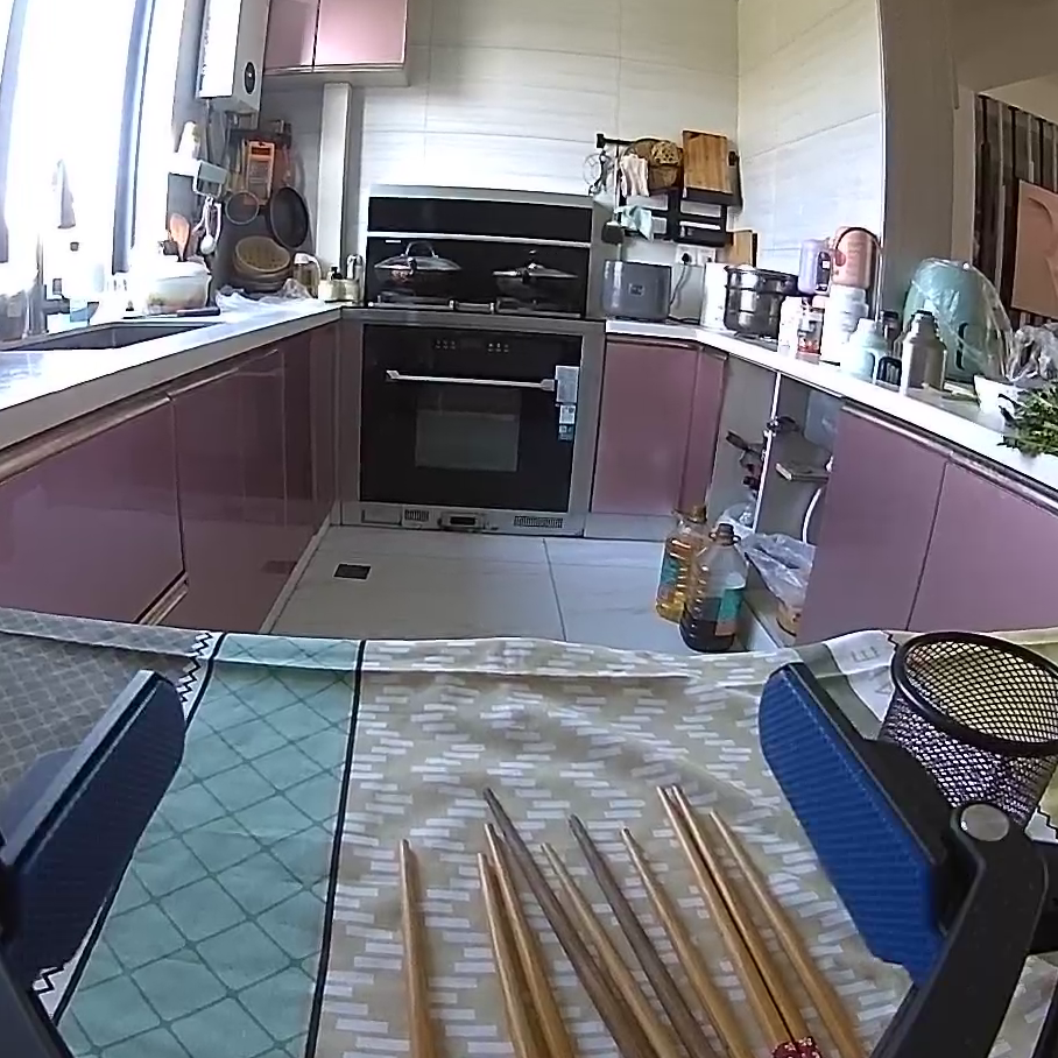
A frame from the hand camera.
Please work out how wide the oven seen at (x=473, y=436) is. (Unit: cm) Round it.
81
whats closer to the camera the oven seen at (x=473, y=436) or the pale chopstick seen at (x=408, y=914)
pale chopstick
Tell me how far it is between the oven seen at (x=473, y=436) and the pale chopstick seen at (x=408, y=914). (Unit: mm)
2311
